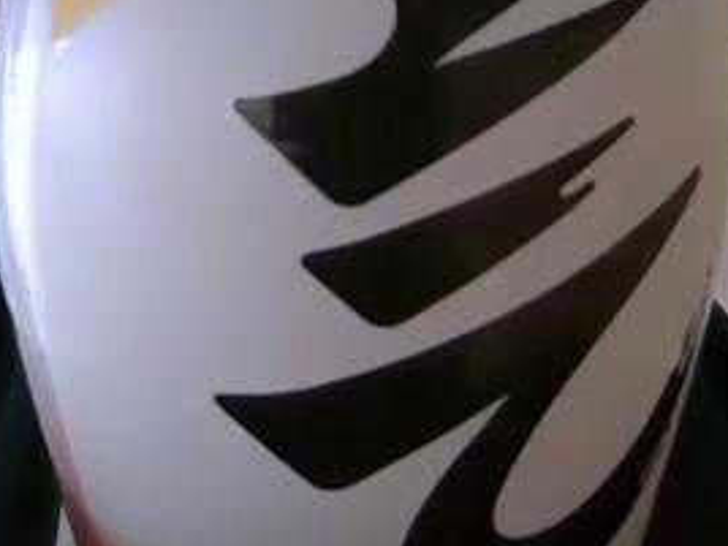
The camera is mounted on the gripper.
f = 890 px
The distance between the camera and the point at (656, 430) comes out to 8.1cm.
Measured point to point, the point at (71, 340) and the point at (598, 101) are 4.4cm apart.
Looking through the camera, the point at (664, 349) is about 7.7cm away.
The distance from the point at (656, 430) to the point at (664, 349) is 0.8cm.
The point at (71, 340) sits 6.8cm from the camera.
